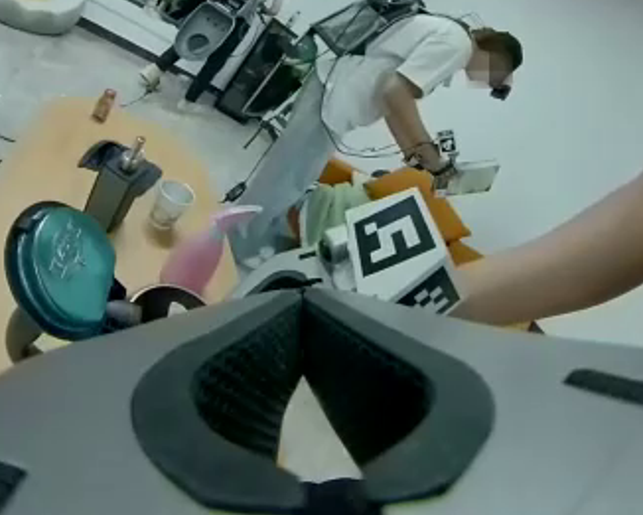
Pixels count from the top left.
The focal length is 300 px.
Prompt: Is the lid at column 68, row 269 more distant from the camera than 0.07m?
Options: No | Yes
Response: Yes

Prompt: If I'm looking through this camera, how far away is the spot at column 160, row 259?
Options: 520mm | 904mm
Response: 520mm

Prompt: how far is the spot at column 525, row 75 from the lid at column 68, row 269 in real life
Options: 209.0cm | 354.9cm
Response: 209.0cm

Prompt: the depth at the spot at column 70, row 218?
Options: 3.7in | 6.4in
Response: 6.4in

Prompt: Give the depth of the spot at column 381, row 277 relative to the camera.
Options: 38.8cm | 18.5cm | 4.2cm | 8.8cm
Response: 18.5cm

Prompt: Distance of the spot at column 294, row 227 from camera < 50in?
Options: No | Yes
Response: No

